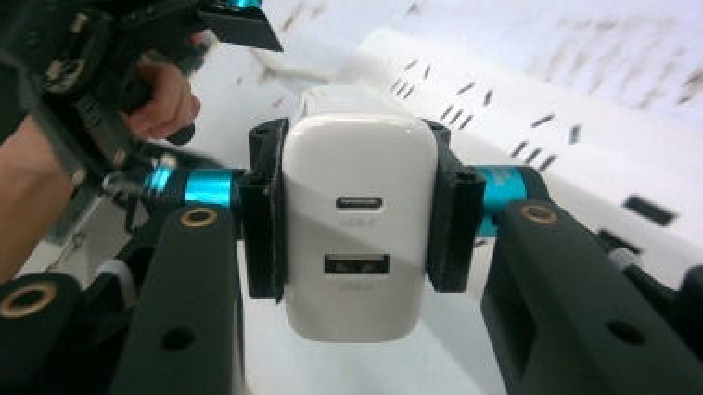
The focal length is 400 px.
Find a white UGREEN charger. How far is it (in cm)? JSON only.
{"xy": [358, 165], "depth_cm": 8.8}
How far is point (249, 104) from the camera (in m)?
0.394
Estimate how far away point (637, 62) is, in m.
0.172
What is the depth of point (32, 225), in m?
0.306
